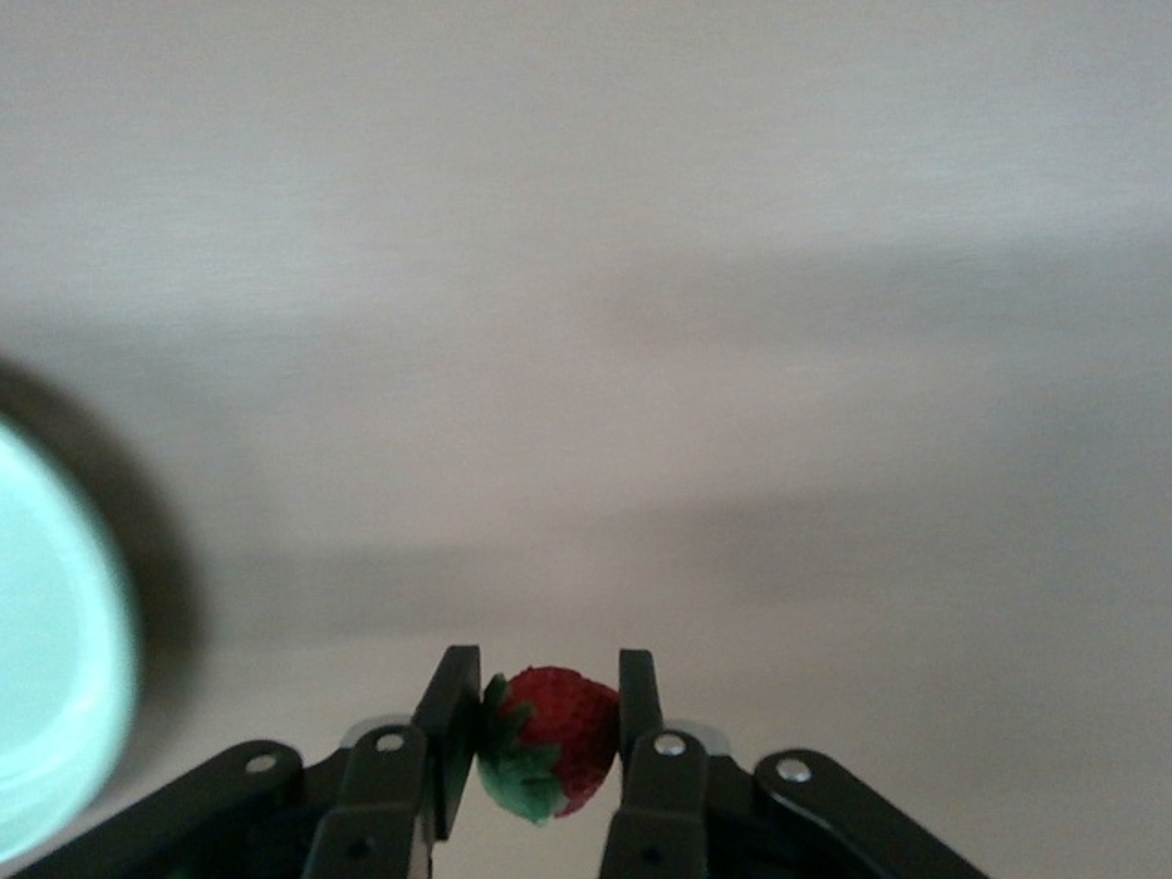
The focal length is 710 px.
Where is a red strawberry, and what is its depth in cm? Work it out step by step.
Pixel: (552, 733)
Edges: (534, 823), (562, 670)
Apparent size = sqrt((562 - 534)**2 + (823 - 670)**2) = 156 px
True size ~ 2.9 cm
Distance = focal length * true size / apparent size = 710 * 2.9 / 156 = 13.2 cm
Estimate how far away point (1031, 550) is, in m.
0.256
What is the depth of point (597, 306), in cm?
23.4
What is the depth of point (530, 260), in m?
0.231
